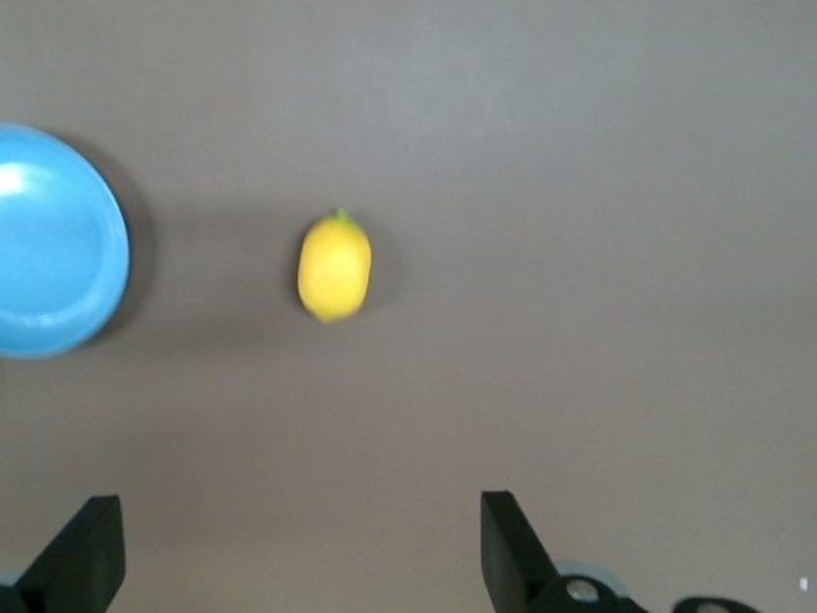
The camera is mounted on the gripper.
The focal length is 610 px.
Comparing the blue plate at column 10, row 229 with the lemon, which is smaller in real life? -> lemon
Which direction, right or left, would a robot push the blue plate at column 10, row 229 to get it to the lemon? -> right
